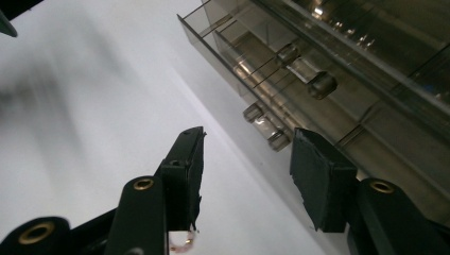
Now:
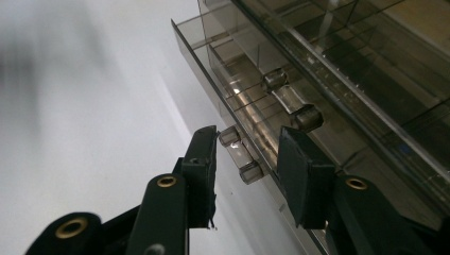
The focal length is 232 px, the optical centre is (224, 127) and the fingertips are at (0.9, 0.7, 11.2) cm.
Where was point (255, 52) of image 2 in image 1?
[263, 31]
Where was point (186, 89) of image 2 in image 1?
[201, 77]
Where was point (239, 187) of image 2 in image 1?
[268, 156]
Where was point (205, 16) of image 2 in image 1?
[207, 4]
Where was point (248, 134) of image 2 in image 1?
[270, 107]
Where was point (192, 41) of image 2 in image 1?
[199, 30]
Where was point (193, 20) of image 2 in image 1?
[197, 10]
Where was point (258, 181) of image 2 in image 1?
[284, 148]
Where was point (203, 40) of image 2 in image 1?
[208, 27]
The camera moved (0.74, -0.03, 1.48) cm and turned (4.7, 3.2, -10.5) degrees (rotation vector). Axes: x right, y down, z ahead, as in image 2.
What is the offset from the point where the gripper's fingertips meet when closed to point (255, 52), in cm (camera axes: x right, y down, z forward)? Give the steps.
Match in image 1: (263, 31)
Lens distortion: small
Without the rotation = (263, 31) rotated by (-4.7, -3.2, 10.5) degrees = (263, 60)
Shift in x = 263 - 255 = 8 px, too small to triangulate
Estimated depth ≈ 11.1 cm
Right of the camera = (x - centre x) × depth / focal length = (255 - 224) × 11.1 / 232 = 1.5 cm
Down from the camera = (y - centre y) × depth / focal length = (52 - 127) × 11.1 / 232 = -3.6 cm
From the fingertips = (right, down, depth) - fingertips = (1.5, -3.6, 11.1) - (0.9, 0.7, 11.2) = (0.6, -4.3, -0.1) cm
Between the fingers? no
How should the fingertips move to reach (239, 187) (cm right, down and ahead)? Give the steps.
Match in image 1: (268, 156)
Lens distortion: small
Without the rotation = (268, 156) rotated by (-4.7, -3.2, 10.5) degrees = (248, 182)
Shift in x = 248 - 239 = 9 px, too small to triangulate
Estimated depth ≈ 17.3 cm
Right of the camera = (x - centre x) × depth / focal length = (239 - 224) × 17.3 / 232 = 1.1 cm
Down from the camera = (y - centre y) × depth / focal length = (187 - 127) × 17.3 / 232 = 4.5 cm
From the fingertips = (right, down, depth) - fingertips = (1.1, 4.5, 17.3) - (0.9, 0.7, 11.2) = (0.2, 3.8, 6.1) cm
Between the fingers? no
